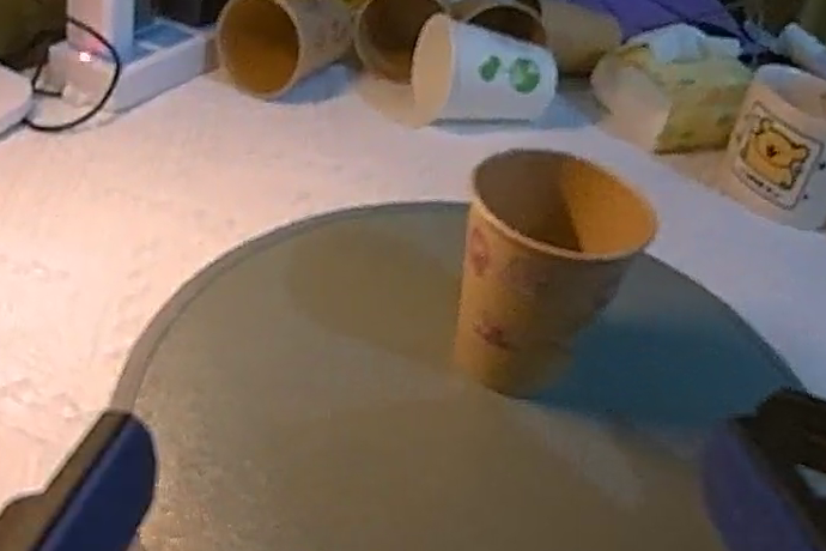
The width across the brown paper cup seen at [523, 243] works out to 6.0 centimeters.
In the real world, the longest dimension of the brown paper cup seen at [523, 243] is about 10.1 centimeters.
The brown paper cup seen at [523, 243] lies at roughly 24.7 centimeters from the camera.
